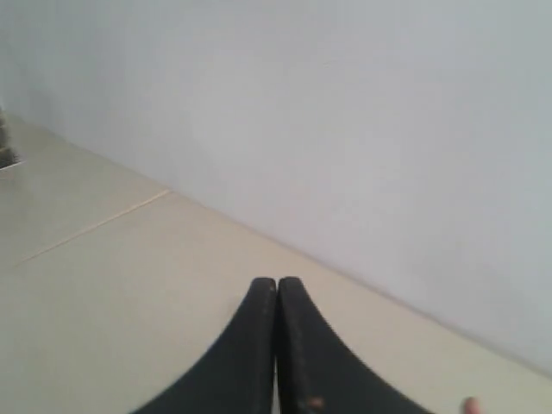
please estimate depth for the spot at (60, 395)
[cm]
Roughly 57.3 cm from the viewpoint.

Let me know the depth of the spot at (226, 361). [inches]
Roughly 3.0 in.

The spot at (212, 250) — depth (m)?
Around 0.857 m.

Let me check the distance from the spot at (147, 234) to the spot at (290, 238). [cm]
Best guess: 31.5 cm.

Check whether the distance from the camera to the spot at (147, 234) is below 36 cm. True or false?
False

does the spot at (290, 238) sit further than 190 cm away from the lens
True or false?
False

